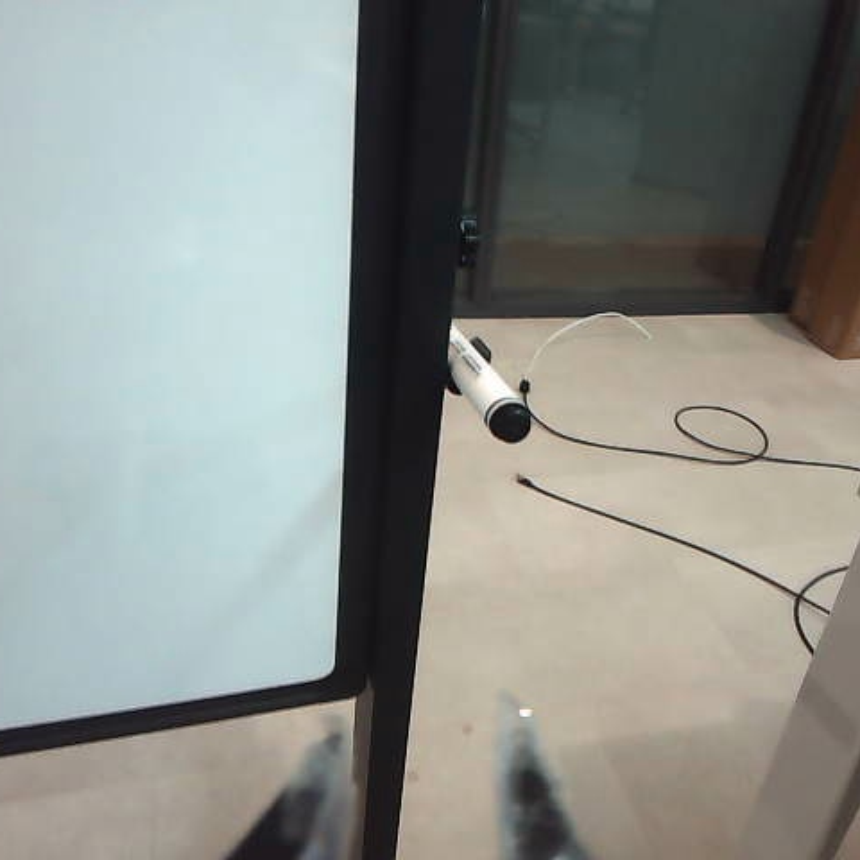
Operator: From the fingertips, how far forward (along the gripper axis) is the pen at 486,384 in meters?
Robot: 0.194 meters.
Operator: How far does the hand have to reach forward to get level with the whiteboard at 133,359 in meters?
Robot: Something like 0.190 meters.
Operator: What's the horizontal offset of the whiteboard at 133,359 from the tool tip in this view in meters?
Robot: About 0.123 meters left, I think.
Operator: is it lined up with the pen at 486,384 within 0.034 meters or not
Write 1 for yes and 0 for no.
Robot: 0
